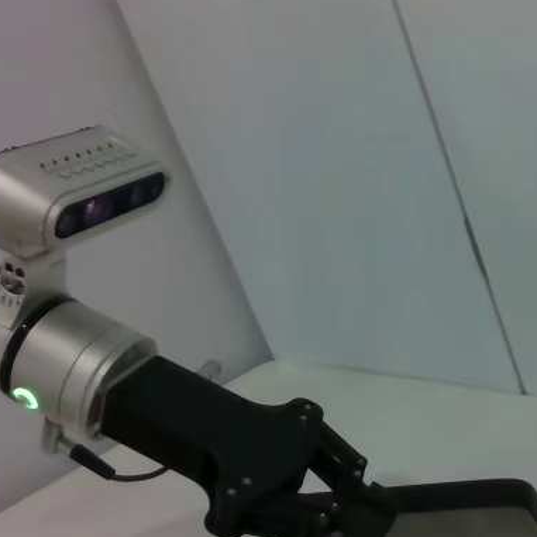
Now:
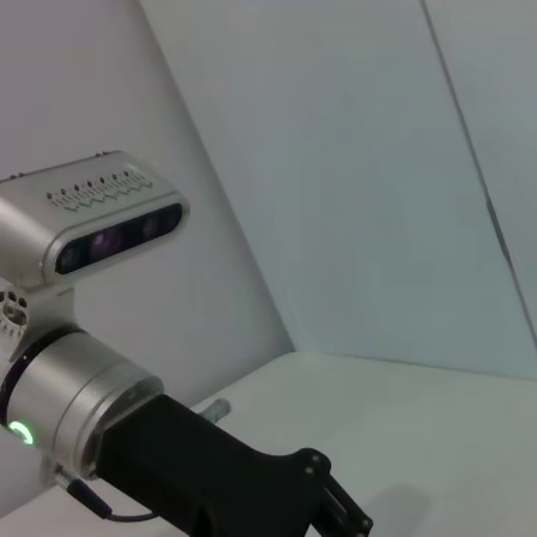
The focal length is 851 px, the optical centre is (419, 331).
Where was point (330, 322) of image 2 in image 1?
[308, 331]
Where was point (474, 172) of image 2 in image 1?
[451, 188]
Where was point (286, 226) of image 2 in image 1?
[266, 236]
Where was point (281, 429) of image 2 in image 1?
hidden
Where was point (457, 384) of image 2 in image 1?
[433, 394]
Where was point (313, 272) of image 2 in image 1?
[292, 282]
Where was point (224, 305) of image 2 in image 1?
[203, 313]
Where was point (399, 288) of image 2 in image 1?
[377, 299]
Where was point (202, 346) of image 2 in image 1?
[180, 353]
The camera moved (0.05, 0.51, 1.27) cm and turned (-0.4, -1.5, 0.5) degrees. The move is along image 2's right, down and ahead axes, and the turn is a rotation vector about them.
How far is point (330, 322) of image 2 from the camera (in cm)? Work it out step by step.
In image 1: (308, 331)
Lens distortion: small
With the camera's turn undone = (308, 331) rotated by (0.4, 1.5, -0.5) degrees = (331, 326)
Parallax in y = 326 - 322 = 4 px, too small to triangulate
Depth by eye ≈ 90.3 cm
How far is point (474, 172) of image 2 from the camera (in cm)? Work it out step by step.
In image 1: (451, 188)
Lens distortion: small
With the camera's turn undone = (451, 188) rotated by (0.4, 1.5, -0.5) degrees = (472, 181)
Parallax in y = 181 - 172 = 9 px, too small to triangulate
Depth by eye ≈ 62.3 cm
